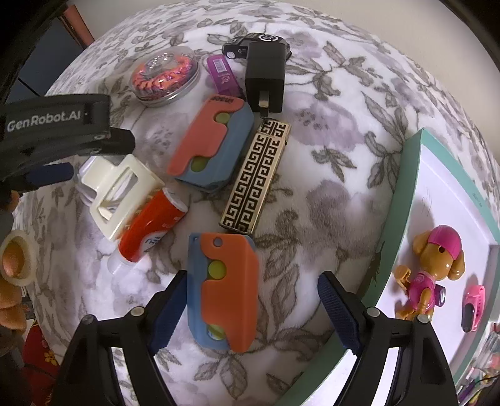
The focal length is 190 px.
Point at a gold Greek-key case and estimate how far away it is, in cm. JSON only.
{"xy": [255, 176], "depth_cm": 11.3}
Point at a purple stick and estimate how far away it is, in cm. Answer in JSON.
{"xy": [222, 75], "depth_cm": 13.2}
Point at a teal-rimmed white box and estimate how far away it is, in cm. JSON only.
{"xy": [403, 200], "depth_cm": 10.0}
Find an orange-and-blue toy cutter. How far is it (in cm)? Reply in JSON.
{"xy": [223, 290], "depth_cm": 9.4}
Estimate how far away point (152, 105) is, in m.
0.140
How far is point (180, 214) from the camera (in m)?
0.109
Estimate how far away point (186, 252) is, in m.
0.122
